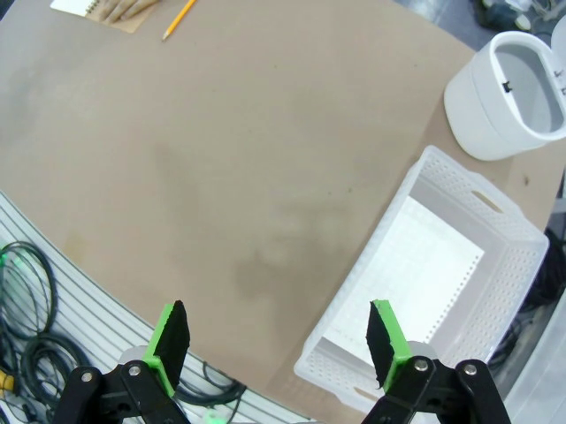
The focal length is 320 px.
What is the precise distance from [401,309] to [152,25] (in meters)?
0.56

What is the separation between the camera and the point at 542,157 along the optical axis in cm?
38.3

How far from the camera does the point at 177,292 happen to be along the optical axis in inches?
15.87

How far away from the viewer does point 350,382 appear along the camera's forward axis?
0.35 m

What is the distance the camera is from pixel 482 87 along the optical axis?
0.936 ft

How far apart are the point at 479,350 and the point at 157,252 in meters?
0.44

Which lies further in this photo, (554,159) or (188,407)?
(188,407)

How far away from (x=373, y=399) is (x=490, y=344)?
161 millimetres

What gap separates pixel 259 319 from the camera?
0.40 m

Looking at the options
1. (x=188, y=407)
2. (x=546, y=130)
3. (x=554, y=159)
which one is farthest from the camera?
(x=188, y=407)

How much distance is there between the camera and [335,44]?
0.40 metres

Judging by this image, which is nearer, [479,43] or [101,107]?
[101,107]

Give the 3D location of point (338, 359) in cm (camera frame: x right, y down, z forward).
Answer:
(7.1, 18.1, 38.9)

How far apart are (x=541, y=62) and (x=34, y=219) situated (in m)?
0.77

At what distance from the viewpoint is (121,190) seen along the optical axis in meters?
0.41

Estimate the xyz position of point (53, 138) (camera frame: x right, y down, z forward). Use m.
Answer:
(-0.375, -0.133, 0.418)

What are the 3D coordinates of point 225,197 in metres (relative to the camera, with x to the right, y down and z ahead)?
(-0.074, -0.028, 0.403)

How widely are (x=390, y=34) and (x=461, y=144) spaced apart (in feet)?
0.62

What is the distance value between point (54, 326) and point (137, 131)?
49.9 centimetres

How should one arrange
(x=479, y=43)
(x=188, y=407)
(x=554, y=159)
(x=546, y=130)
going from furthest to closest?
(x=479, y=43)
(x=188, y=407)
(x=554, y=159)
(x=546, y=130)

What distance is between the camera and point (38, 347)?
539 millimetres

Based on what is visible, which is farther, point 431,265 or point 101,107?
point 101,107

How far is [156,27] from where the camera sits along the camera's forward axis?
0.41 m
